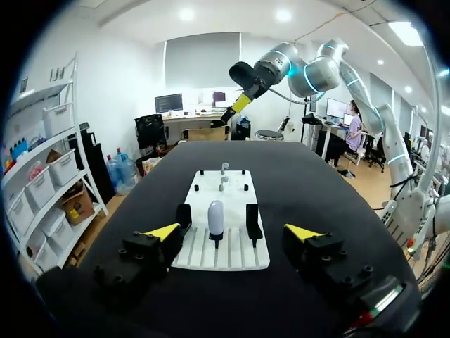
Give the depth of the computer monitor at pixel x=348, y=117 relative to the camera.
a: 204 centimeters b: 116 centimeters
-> a
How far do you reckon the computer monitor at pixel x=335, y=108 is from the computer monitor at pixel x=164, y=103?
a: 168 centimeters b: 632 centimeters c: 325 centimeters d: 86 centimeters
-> c
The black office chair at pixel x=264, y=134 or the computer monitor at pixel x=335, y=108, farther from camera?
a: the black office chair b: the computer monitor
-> b
